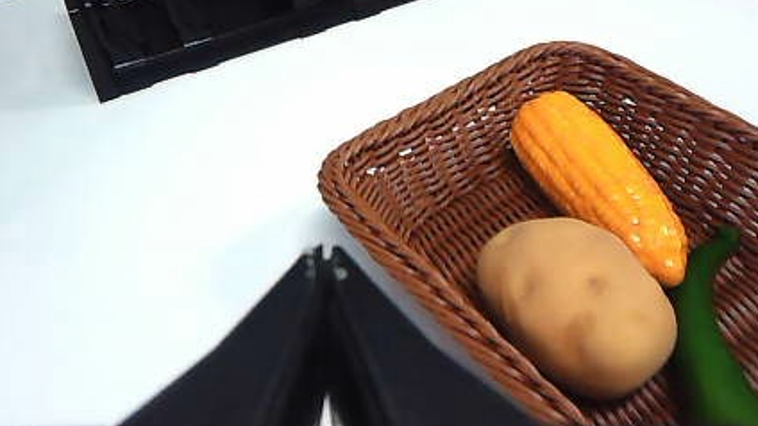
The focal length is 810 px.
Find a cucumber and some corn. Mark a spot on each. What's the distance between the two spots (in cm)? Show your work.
Cucumber: at (705, 344), depth ≈ 34.8 cm
Corn: at (597, 183), depth ≈ 39.9 cm
Offset in the image plane ≈ 7.0 cm
Depth offset = 39.9 − 34.8 = 5.1 cm
Straight-line distance = √(offset in the image plane² + depth offset²) = √(7.0² + 5.1²) = 8.7 cm
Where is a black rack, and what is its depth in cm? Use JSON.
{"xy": [208, 9], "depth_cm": 66.8}
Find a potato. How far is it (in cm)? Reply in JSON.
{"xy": [578, 306], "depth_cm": 33.2}
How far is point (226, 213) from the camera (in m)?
0.501
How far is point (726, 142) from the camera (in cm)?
40.5
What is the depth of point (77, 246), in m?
0.494
